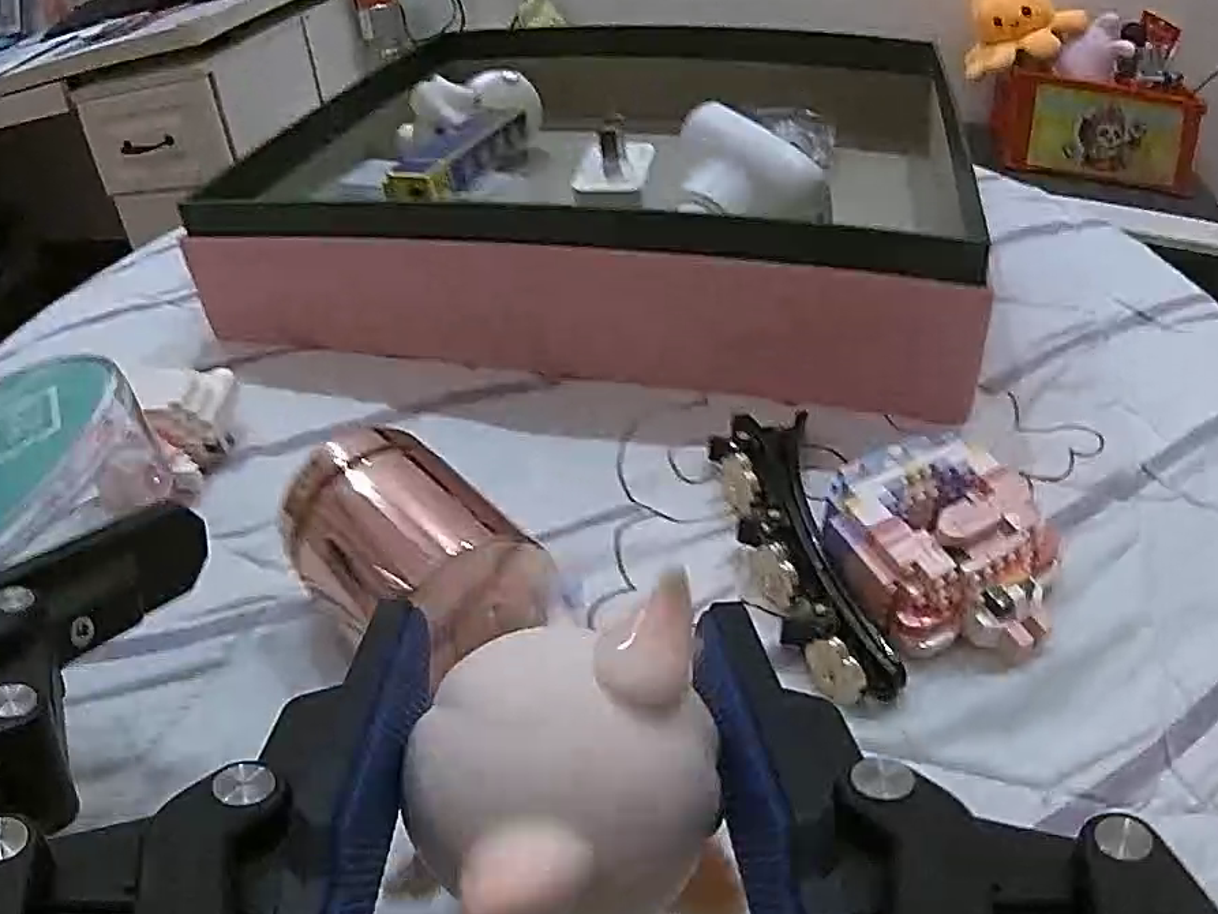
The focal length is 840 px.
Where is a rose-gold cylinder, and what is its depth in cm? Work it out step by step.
Position in the image: (378, 519)
Edge pixels: (348, 629), (472, 489)
Size in pixels = sqrt((472 - 348)**2 + (629 - 489)**2) = 187 px
Physical size ~ 4.0 cm
Depth = focal length * physical size / size in pixels = 840 * 4.0 / 187 = 18.0 cm
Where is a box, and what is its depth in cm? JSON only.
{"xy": [1060, 124], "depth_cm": 100.1}
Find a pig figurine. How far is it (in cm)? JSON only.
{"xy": [559, 765], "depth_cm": 8.4}
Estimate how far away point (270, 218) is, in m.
0.270
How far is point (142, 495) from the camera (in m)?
0.132
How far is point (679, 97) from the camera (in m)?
0.413
